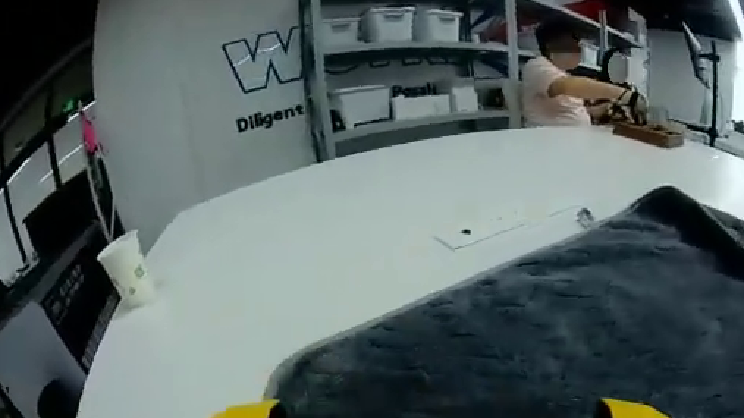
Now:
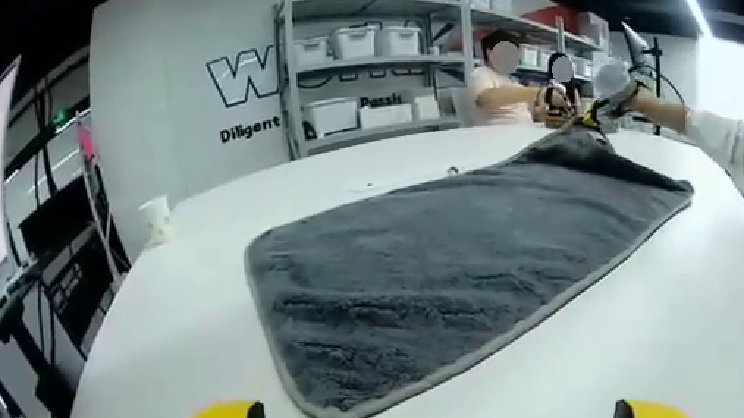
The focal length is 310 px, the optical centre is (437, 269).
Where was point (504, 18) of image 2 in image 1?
[548, 8]
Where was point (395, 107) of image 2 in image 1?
[431, 98]
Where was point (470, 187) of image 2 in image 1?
[637, 263]
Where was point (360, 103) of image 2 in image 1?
[392, 92]
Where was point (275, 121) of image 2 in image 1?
[298, 109]
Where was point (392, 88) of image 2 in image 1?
[427, 77]
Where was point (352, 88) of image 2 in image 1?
[383, 75]
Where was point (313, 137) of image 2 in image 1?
[341, 127]
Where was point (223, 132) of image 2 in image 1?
[240, 121]
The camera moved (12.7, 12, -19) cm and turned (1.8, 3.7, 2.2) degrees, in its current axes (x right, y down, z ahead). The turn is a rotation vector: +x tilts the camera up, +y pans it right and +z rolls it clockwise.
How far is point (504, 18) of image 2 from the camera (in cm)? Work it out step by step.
Same point in image 1: (548, 8)
Lens distortion: too large to triangulate
Depth ≈ 232.3 cm
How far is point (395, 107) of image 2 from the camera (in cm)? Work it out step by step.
Same point in image 1: (431, 98)
Lens distortion: too large to triangulate
Depth ≈ 235.9 cm
